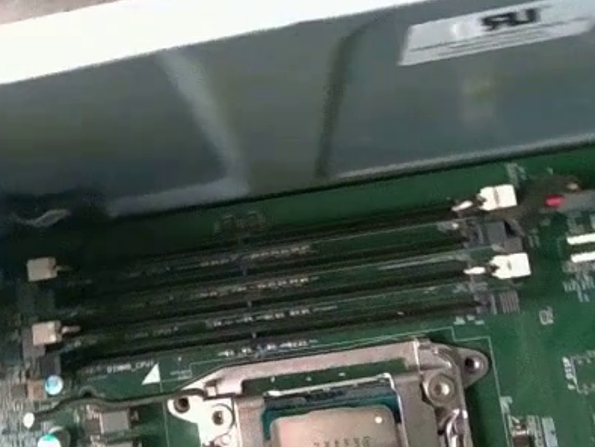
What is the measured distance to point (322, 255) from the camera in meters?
0.195

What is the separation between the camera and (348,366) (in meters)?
0.193

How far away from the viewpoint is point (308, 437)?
0.183 m

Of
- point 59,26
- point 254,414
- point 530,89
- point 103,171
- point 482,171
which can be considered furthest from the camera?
point 482,171

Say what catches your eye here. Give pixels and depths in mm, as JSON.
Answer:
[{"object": "grey case wall", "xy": [195, 92], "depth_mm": 106}]

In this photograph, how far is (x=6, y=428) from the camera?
0.626ft

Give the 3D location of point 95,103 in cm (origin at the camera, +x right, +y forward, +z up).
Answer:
(-3.8, 10.8, 2.2)

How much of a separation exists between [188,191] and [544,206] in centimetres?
10.6

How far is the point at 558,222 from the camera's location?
20.0 centimetres

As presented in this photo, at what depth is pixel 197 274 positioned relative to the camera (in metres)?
0.196

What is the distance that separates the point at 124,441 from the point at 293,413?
0.055 m

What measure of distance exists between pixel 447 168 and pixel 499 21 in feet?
0.364

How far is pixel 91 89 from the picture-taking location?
10.1cm

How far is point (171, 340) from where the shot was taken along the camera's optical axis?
194 millimetres

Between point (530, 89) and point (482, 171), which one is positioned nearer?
point (530, 89)

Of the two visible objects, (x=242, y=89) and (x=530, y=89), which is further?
(x=530, y=89)

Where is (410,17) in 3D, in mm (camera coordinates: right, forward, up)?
(15, 85, 28)

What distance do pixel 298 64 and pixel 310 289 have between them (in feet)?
0.357
